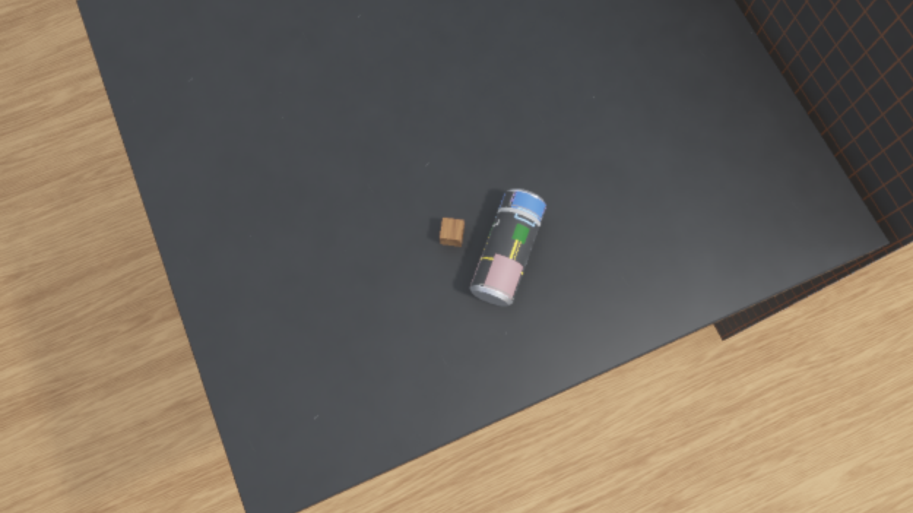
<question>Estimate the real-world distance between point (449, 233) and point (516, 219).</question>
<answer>0.084 meters.</answer>
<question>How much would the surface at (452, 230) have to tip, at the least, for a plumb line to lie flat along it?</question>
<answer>89 degrees.</answer>
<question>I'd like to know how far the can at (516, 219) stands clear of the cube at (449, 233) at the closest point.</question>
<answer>0.030 meters.</answer>
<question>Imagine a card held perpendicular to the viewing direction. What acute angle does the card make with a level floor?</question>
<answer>17 degrees.</answer>
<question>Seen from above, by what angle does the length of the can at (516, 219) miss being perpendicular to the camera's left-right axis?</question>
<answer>24 degrees.</answer>
